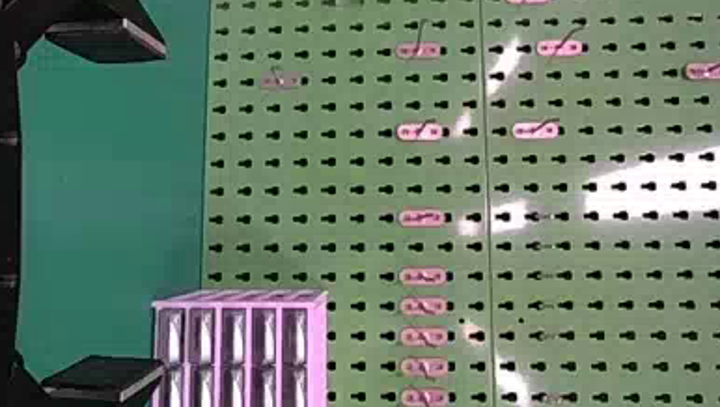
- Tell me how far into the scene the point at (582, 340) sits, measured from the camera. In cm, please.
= 66.1
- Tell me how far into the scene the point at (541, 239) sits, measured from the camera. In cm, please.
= 67.8
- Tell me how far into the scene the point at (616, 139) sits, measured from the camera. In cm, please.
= 69.0
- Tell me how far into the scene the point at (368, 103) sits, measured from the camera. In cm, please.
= 71.3
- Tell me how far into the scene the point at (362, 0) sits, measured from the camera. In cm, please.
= 73.3
